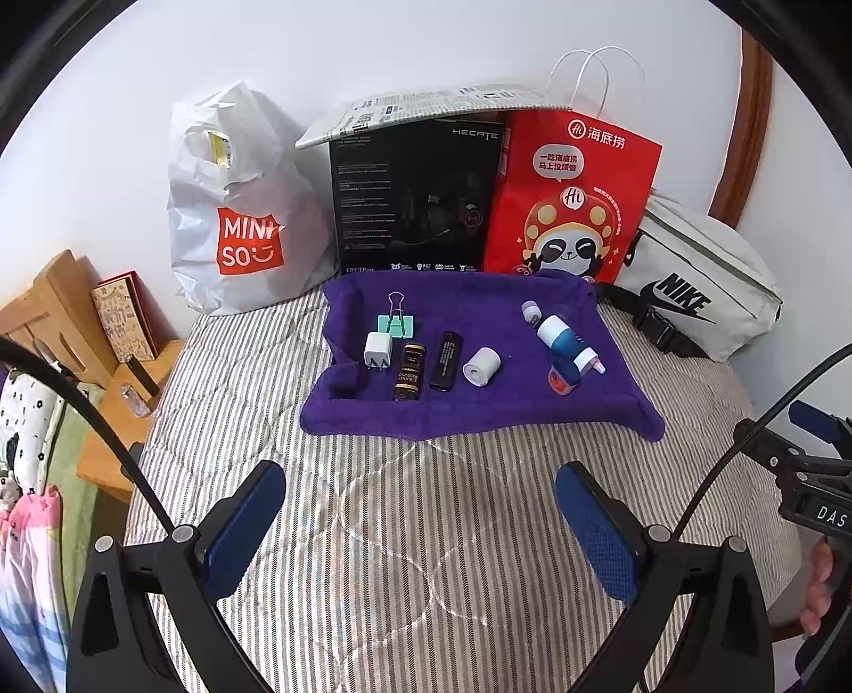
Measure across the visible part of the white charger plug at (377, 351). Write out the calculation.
Actual size ≈ 3.8 cm
Edges: (376, 367), (380, 332)
Size in the image = √((380 - 376)² + (367 - 332)²) = 35 px
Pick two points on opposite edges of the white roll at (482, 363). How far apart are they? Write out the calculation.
Actual size ≈ 4.1 cm
Edges: (469, 381), (493, 351)
Size in the image = √((493 - 469)² + (381 - 351)²) = 38 px
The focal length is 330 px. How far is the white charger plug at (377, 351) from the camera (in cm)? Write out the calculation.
Distance = focal length × actual size / size in the image = 330 × 3.8 / 35 = 35.8 cm
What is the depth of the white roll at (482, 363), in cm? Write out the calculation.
Distance = focal length × actual size / size in the image = 330 × 4.1 / 38 = 35.6 cm
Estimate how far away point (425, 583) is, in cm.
22.1
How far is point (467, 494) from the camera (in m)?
0.27
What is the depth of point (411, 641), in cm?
18.8
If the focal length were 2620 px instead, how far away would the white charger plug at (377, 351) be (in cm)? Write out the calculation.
Distance = focal length × actual size / size in the image = 2620 × 3.8 / 35 = 284.5 cm
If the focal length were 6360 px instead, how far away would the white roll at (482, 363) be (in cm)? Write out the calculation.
Distance = focal length × actual size / size in the image = 6360 × 4.1 / 38 = 686.2 cm
